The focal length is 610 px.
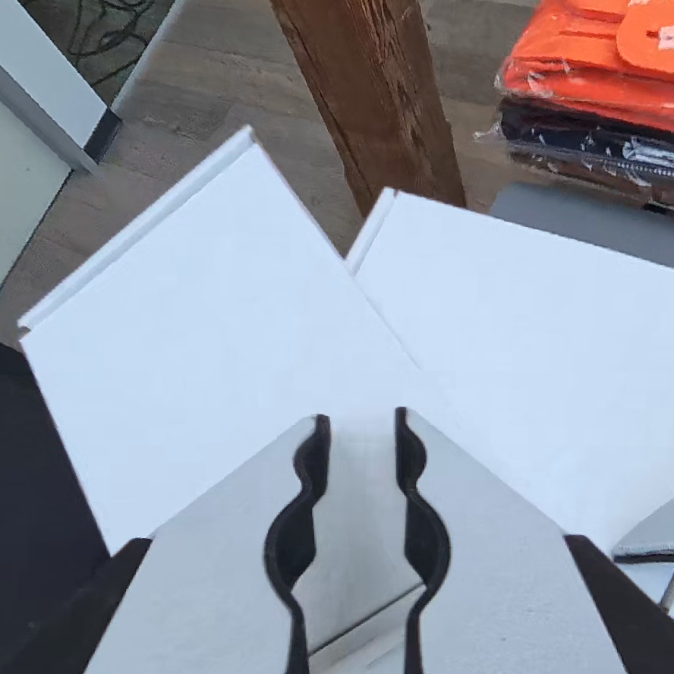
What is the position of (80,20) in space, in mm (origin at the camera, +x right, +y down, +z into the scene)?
(-960, -1129, 2719)

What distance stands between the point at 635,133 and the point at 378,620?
65.4 centimetres

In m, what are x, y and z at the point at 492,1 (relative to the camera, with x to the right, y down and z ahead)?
(0.459, -0.919, 2.017)

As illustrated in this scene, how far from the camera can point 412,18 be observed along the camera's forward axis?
1236mm

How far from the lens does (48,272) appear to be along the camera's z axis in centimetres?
218.7

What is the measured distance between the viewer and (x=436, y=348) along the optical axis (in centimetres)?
22.1

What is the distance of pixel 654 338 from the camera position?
197 millimetres

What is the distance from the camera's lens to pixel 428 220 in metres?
0.248

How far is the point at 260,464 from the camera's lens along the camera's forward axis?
0.111 meters

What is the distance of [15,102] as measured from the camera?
2.127 metres

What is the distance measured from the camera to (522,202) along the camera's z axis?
811 millimetres

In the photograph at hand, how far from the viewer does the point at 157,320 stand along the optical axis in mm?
197

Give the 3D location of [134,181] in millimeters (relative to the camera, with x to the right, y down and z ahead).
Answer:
(-660, -467, 2230)
